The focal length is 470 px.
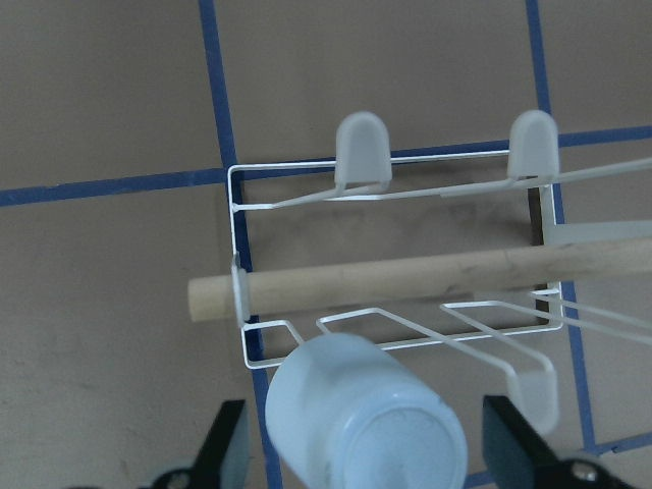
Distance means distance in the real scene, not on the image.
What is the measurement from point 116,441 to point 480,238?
28.2cm

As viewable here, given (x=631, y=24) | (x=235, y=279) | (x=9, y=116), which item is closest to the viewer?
(x=235, y=279)

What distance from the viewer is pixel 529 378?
0.183 meters

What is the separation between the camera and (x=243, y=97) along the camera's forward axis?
1.043ft

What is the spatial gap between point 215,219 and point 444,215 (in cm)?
16.0

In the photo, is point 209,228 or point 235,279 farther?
point 209,228

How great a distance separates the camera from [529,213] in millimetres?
351

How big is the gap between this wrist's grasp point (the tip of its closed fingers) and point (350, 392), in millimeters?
16

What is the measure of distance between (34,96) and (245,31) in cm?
14.0

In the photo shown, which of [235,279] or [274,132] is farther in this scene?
[274,132]

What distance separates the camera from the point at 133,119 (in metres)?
0.306

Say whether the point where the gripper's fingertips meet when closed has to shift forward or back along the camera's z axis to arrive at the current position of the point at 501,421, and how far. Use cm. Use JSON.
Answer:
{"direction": "back", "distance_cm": 2.8}

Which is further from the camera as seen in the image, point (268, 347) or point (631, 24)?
point (631, 24)

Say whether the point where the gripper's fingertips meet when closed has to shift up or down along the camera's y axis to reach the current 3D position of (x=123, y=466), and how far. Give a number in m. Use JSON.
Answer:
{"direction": "down", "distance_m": 0.085}

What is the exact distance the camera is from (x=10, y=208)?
294 millimetres

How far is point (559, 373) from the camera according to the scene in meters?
0.355

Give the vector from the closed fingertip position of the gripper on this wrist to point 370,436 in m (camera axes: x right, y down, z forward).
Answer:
(0.003, 0.009, 0.004)

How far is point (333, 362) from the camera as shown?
204 mm

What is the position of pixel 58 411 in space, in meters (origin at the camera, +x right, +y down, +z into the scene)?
(-0.170, 0.105, 0.298)

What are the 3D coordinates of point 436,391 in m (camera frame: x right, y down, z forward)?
(0.077, 0.105, 0.339)

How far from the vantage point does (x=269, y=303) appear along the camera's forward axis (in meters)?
0.146

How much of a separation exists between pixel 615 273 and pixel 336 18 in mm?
251

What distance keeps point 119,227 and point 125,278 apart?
0.033 m

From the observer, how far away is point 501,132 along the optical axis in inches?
13.70

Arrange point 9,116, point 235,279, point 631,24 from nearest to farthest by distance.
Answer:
point 235,279 → point 9,116 → point 631,24

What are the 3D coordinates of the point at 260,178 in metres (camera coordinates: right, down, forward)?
(-0.046, -0.044, 0.318)

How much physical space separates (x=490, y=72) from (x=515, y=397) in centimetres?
25.2
